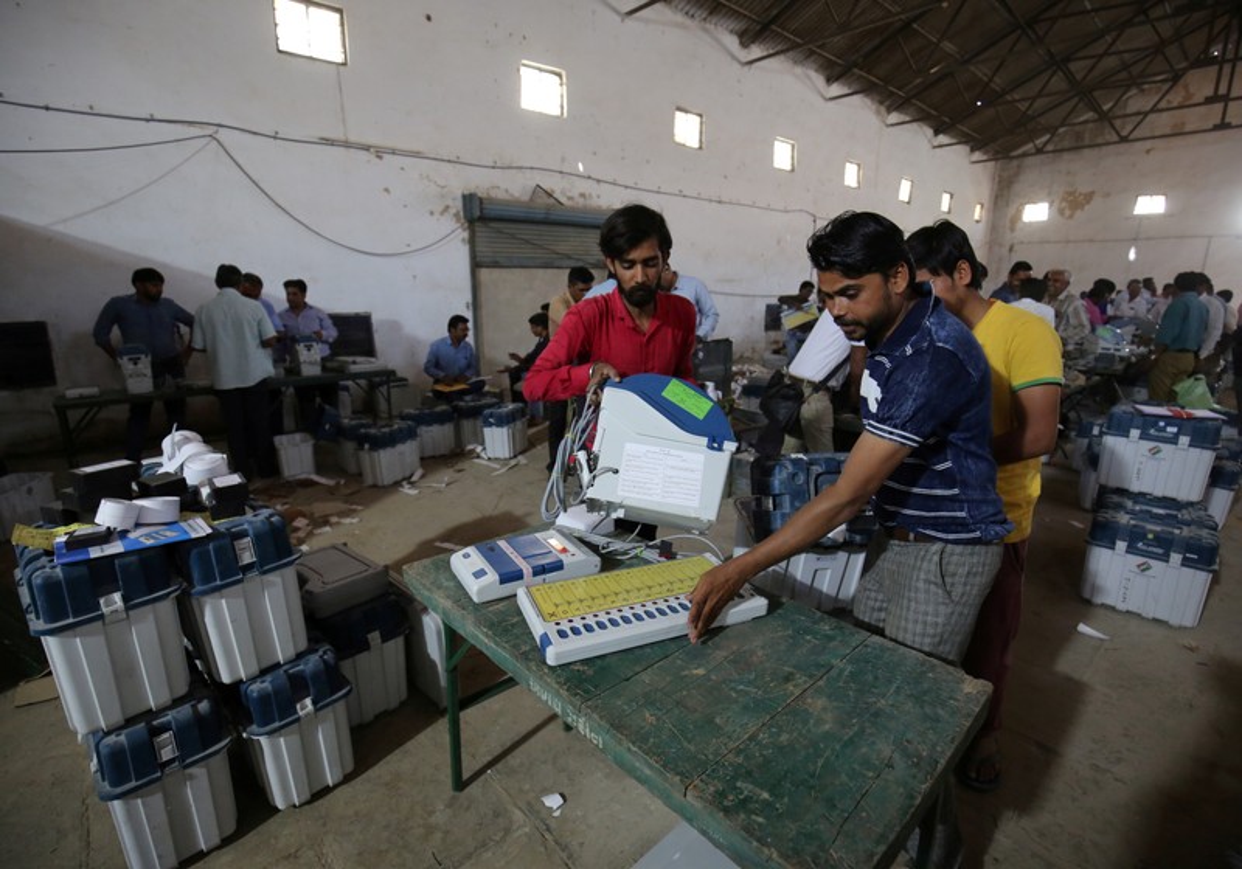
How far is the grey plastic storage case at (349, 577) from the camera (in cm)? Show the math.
Edge pixels: (301, 593), (387, 569)
Physical size ≈ 32.9 cm
Size in the image = √((387 − 301)² + (593 − 569)²) = 89 px
Focal length ≈ 580 px
Distance from the camera = focal length × physical size ÷ size in the image = 580 × 32.9 ÷ 89 = 214.4 cm
